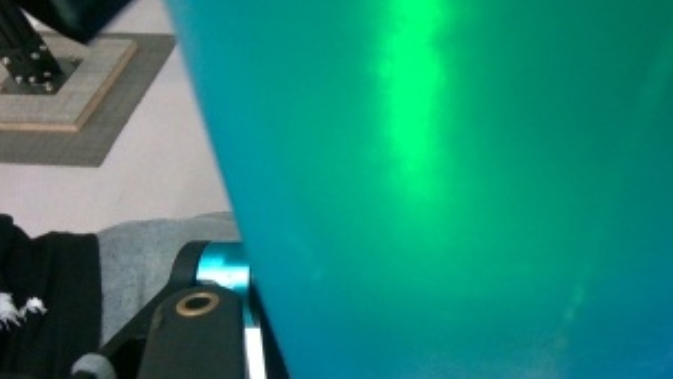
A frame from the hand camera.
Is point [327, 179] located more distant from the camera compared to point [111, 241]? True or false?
false

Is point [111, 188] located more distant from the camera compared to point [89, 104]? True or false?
false

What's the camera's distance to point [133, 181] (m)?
1.22

